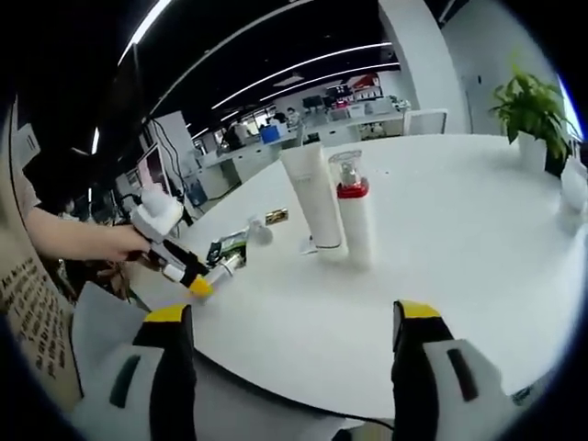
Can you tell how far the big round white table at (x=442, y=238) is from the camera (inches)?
About 10.0 in.
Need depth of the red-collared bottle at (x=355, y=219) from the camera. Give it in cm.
About 23.3 cm.
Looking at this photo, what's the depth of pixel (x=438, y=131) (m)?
About 0.932 m.
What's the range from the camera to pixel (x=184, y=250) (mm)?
About 326 mm.
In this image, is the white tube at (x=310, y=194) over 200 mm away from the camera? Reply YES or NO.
YES.
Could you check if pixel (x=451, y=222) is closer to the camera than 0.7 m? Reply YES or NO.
YES.
